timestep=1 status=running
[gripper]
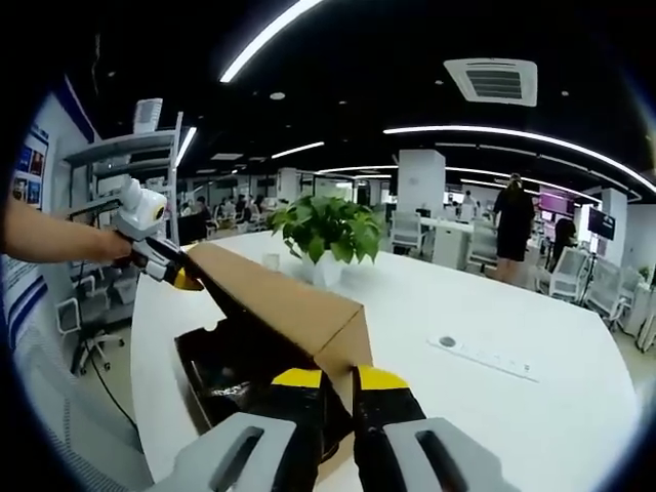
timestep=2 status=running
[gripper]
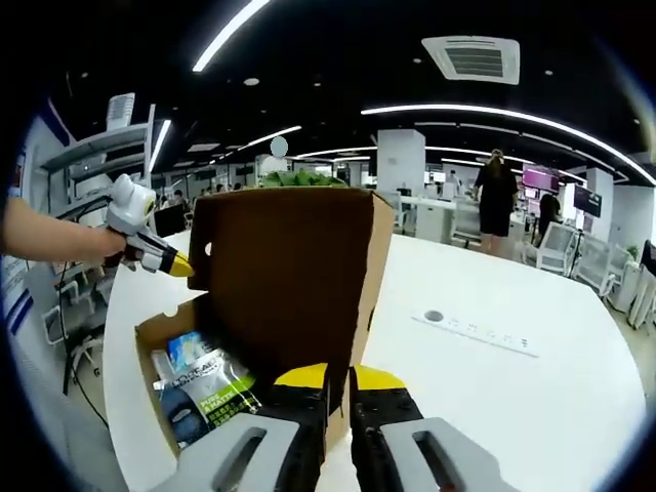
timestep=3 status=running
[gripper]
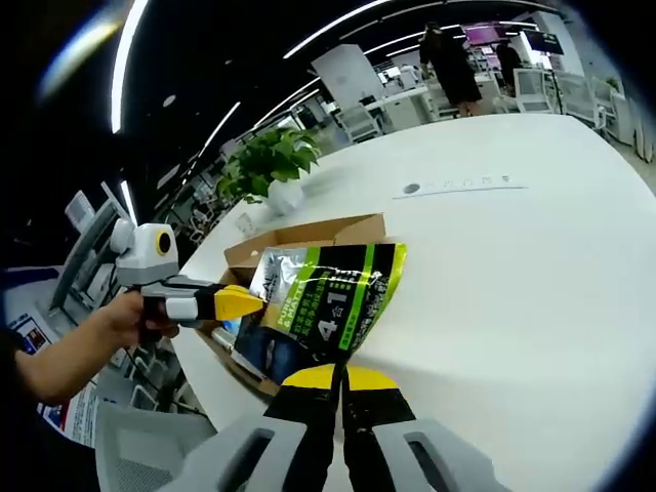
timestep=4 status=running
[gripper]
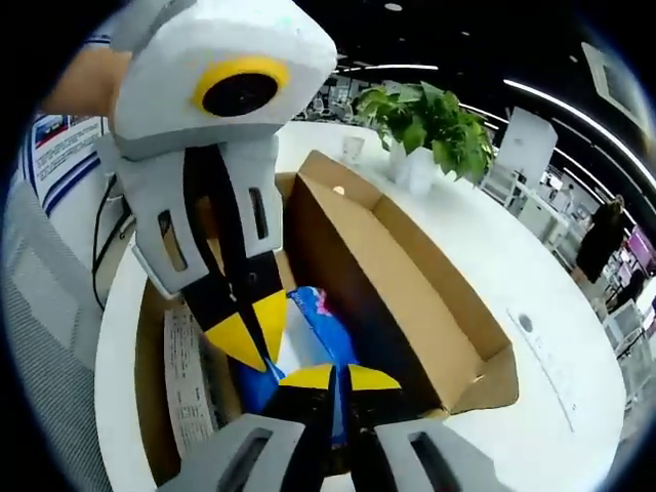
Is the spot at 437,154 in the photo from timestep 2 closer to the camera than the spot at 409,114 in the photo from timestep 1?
no
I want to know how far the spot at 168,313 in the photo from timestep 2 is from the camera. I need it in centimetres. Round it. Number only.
40
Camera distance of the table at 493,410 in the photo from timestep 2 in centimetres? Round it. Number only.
19
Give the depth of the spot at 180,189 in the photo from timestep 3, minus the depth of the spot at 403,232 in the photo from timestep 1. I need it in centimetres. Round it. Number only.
140
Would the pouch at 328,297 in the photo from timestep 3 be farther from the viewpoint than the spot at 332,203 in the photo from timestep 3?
no
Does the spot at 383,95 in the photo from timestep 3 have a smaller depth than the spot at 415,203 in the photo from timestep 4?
no
